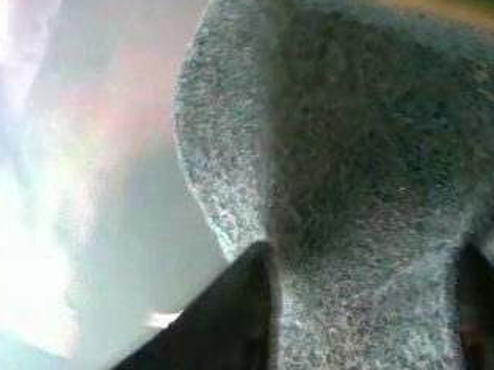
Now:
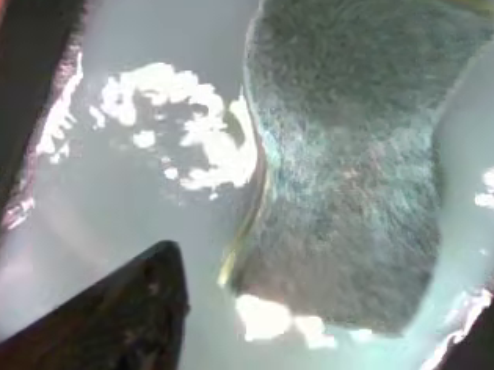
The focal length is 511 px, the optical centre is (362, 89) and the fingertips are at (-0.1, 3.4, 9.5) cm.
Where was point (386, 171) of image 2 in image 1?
[400, 313]
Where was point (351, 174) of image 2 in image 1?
[339, 322]
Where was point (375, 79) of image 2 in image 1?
[384, 186]
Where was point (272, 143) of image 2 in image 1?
[225, 243]
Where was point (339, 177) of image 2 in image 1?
[321, 323]
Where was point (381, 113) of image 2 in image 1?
[394, 237]
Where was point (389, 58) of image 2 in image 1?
[413, 157]
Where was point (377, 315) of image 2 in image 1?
out of view
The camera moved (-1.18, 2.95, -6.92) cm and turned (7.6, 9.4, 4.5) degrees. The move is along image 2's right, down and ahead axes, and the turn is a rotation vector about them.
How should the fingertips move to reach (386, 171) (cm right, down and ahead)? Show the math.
In image 1: (400, 313)
Lens distortion: small
With the camera's turn undone = (400, 313) rotated by (-7.6, -9.4, -4.5) degrees = (337, 398)
Parallax in y = 398 - 171 = 227 px
Pixels from centre = 398 - 89 = 309 px
Depth = (focal length × move down - pixels from centre × move ahead) / parallax = (511 × 2.95 - 309 × (-6.92)) / 227 = (1507.45 - (-2138.28)) / 227 = 3645.73 / 227 = 16.1 cm
Right of the camera = (x - centre x) × depth / focal length = (386 - 362) × 16.1 / 511 = 0.8 cm
Down from the camera = (y - centre y) × depth / focal length = (171 - 89) × 16.1 / 511 = 2.6 cm
From the fingertips = (right, down, depth) - fingertips = (0.8, 2.6, 16.1) - (-0.1, 3.4, 9.5) = (0.9, -0.8, 6.6) cm
Between the fingers? no
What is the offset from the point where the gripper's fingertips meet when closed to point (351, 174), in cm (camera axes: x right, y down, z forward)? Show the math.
In image 1: (339, 322)
Lens distortion: small
With the camera's turn undone = (339, 322) rotated by (-7.6, -9.4, -4.5) degrees = (272, 420)
Parallax in y = 420 - 174 = 246 px
Pixels from centre = 420 - 89 = 331 px
Depth = (focal length × move down - pixels from centre × move ahead) / parallax = (511 × 2.95 - 331 × (-6.92)) / 246 = (1507.45 - (-2290.52)) / 246 = 3797.97 / 246 = 15.4 cm
Right of the camera = (x - centre x) × depth / focal length = (351 - 362) × 15.4 / 511 = -0.3 cm
Down from the camera = (y - centre y) × depth / focal length = (174 - 89) × 15.4 / 511 = 2.6 cm
From the fingertips = (right, down, depth) - fingertips = (-0.3, 2.6, 15.4) - (-0.1, 3.4, 9.5) = (-0.2, -0.8, 5.9) cm
Between the fingers? no
